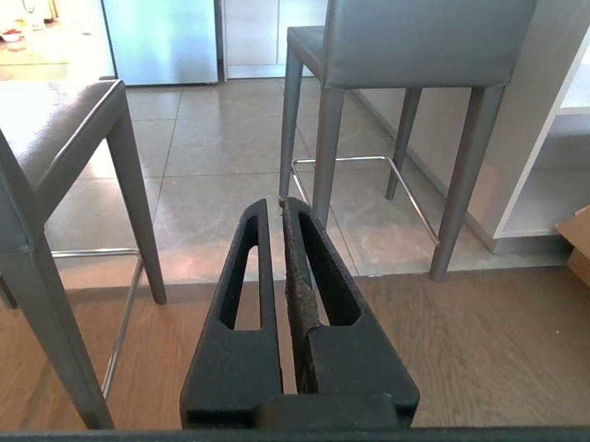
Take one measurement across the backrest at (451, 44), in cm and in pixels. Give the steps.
Actual span ≈ 35.9 cm
Edges: (324, 44), (521, 44)
Span in the image = 521 - 324 = 197 px
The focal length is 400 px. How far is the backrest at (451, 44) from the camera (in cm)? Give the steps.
Depth = focal length * actual span / span in the image = 400 * 35.9 / 197 = 72.9 cm
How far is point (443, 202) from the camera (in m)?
1.369
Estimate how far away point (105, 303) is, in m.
1.022
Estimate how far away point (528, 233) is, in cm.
104.5
